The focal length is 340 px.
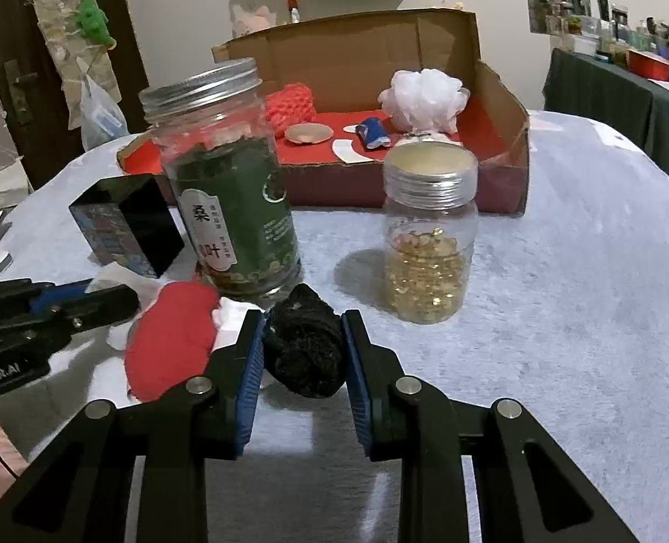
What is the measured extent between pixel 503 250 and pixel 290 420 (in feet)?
0.505

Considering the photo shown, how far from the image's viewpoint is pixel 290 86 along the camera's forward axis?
1.228ft

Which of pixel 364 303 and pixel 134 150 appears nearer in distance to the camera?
pixel 364 303

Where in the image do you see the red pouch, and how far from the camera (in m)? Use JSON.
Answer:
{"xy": [169, 345], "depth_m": 0.135}

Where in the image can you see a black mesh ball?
(303, 356)

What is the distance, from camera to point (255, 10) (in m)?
1.026

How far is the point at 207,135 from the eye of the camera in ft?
0.395

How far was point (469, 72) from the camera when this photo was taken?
1.159ft

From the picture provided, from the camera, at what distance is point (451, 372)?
0.455 feet

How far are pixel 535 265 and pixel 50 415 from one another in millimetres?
295

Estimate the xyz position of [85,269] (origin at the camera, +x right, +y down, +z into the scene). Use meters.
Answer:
(-0.213, 0.004, 0.234)

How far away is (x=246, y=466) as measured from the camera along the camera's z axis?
117 millimetres

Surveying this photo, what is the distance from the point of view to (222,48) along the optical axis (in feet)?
1.300

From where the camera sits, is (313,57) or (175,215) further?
(313,57)

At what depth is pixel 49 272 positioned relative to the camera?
0.784 feet

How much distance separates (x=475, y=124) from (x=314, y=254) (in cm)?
24.2

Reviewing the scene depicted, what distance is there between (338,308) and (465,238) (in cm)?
7.5

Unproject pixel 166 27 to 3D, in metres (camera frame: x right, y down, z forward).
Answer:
(-0.756, -1.112, 1.105)

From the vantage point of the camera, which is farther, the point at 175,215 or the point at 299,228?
the point at 175,215
